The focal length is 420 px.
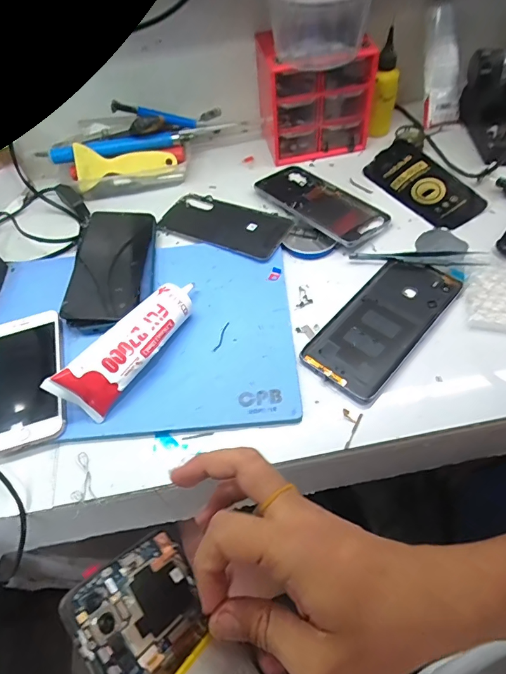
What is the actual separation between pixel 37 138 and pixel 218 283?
36.7 cm

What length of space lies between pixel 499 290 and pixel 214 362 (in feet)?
0.94

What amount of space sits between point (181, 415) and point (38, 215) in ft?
1.21

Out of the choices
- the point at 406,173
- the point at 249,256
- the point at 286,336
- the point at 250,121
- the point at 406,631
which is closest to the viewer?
the point at 406,631

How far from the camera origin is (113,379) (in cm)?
35.6

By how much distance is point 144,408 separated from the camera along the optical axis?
1.218ft

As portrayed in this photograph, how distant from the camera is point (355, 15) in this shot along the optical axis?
44.0 cm

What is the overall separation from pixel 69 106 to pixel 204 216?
25.8cm

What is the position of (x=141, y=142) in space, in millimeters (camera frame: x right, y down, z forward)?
(-144, -253, 544)

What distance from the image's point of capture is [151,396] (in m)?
0.38

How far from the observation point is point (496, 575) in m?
0.23

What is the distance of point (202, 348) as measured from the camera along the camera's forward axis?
0.40m

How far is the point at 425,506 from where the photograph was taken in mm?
559

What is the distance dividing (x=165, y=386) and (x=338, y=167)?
0.37 metres

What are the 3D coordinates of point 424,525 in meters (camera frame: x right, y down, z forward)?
(0.230, 0.253, 0.562)

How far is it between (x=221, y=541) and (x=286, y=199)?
406mm

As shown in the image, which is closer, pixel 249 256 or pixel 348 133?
pixel 249 256

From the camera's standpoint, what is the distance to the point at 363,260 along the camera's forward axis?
44.9 centimetres

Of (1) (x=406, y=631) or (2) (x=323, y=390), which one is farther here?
(2) (x=323, y=390)

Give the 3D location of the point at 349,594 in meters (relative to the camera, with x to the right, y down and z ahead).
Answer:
(0.047, 0.125, 0.204)

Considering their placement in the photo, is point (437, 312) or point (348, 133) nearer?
point (437, 312)

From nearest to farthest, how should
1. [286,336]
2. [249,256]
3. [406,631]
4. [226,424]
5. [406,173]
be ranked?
[406,631]
[226,424]
[286,336]
[249,256]
[406,173]

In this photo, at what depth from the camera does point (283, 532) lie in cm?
22.2
